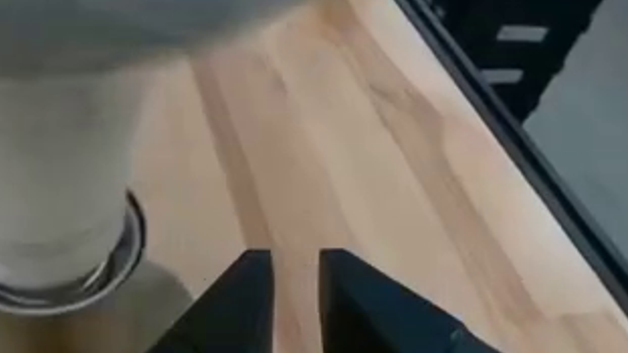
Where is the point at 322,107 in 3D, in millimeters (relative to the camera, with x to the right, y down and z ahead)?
(3, -32, 307)

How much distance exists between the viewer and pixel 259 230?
0.799 ft

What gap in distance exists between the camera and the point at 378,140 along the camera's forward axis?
0.984ft

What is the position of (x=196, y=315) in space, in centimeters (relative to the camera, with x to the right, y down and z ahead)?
(-1.4, 1.7, 7.8)

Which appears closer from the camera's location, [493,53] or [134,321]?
[134,321]

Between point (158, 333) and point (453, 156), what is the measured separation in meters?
0.16

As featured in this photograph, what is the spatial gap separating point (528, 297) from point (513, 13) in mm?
329

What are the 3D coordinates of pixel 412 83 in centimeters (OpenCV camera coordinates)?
(4.9, -4.8, 34.1)

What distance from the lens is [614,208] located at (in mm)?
1525

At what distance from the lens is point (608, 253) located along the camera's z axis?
0.935ft

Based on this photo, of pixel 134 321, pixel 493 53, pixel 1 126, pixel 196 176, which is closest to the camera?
pixel 1 126

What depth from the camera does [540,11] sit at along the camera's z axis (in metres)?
0.53

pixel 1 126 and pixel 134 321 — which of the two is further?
pixel 134 321

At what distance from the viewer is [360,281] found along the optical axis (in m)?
0.09

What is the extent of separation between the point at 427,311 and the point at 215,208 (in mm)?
171

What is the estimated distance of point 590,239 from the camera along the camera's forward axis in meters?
0.29

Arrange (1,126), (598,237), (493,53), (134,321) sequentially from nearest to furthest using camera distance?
(1,126), (134,321), (598,237), (493,53)

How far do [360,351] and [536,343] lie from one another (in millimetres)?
175

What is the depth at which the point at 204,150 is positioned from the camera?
0.27m

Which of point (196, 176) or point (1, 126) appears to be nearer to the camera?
point (1, 126)

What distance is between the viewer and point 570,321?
253 millimetres

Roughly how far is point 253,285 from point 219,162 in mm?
179
